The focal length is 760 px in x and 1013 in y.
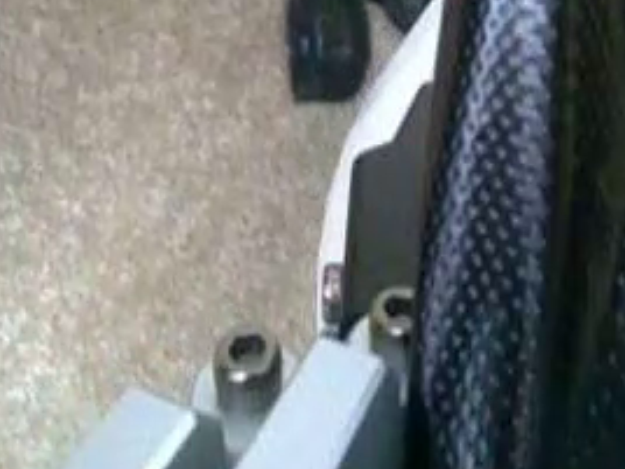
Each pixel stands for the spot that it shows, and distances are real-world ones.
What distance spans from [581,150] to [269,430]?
3.8cm

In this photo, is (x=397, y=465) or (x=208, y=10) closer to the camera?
(x=397, y=465)

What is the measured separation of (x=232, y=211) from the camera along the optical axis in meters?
0.42

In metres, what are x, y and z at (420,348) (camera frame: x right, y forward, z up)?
(0.013, 0.086, -0.010)

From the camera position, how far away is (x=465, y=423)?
8.2 cm

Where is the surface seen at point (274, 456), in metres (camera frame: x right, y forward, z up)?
(-0.003, 0.077, -0.016)

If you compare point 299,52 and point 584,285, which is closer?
point 584,285

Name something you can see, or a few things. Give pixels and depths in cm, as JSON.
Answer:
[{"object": "garbage bag", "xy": [549, 267], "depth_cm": 7.5}]

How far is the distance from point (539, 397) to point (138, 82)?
34.2cm

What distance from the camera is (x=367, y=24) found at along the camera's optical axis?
461 millimetres

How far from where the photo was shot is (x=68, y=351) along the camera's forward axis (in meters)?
0.38

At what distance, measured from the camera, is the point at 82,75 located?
14.87 inches

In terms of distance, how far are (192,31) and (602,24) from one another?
0.35 m

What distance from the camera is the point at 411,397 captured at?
8.8cm

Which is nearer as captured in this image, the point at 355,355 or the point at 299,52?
the point at 355,355

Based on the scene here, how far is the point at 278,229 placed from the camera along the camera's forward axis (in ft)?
1.44

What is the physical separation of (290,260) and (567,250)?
14.66 inches

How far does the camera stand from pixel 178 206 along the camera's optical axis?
407 millimetres
